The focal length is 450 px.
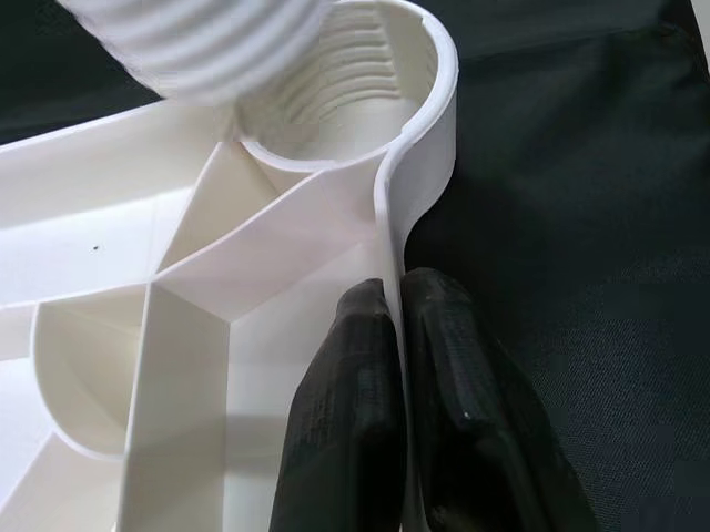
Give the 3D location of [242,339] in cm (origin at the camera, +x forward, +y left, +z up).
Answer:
(13.3, 3.4, -2.2)

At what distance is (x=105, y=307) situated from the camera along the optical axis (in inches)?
4.94

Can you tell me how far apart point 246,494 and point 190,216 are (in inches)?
2.95

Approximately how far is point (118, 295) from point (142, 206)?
0.064 metres

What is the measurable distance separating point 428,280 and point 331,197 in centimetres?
3.5

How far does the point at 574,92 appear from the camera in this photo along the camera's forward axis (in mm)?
140

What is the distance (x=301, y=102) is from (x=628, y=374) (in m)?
0.118

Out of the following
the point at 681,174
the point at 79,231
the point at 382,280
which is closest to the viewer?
the point at 382,280

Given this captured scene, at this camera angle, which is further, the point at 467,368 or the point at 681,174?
the point at 681,174

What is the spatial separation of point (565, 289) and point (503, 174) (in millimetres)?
41

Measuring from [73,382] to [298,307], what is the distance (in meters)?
0.060

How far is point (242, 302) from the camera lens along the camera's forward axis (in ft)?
0.428

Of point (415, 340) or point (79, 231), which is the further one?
point (79, 231)

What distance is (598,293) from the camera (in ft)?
0.369

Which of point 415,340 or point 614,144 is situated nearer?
point 415,340

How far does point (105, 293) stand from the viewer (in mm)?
123

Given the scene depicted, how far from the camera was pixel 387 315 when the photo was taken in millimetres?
75

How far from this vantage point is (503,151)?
140 millimetres

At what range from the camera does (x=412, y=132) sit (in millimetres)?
96

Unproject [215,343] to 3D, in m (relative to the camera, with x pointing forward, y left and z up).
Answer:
(0.128, 0.041, -0.022)

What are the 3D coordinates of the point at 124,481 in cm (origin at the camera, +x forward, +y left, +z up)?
(8.9, 4.7, -4.3)

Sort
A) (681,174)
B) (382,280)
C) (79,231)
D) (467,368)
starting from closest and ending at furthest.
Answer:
(467,368) → (382,280) → (681,174) → (79,231)

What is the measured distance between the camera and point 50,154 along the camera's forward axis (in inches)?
6.20
